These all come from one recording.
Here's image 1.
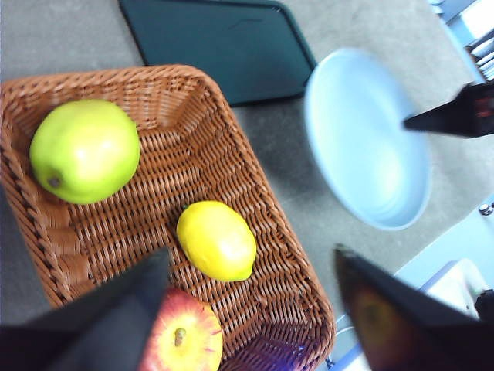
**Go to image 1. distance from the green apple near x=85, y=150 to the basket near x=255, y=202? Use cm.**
15.3 cm

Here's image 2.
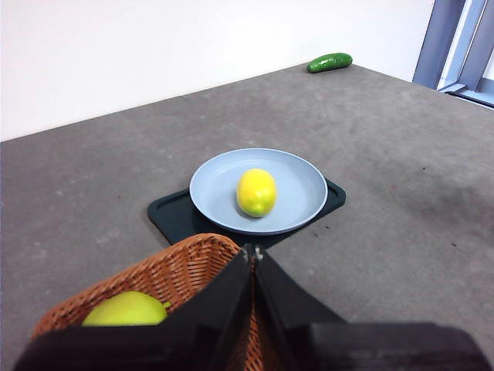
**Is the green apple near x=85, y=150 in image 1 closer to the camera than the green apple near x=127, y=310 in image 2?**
yep

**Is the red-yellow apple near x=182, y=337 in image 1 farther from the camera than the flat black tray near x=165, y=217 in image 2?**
nope

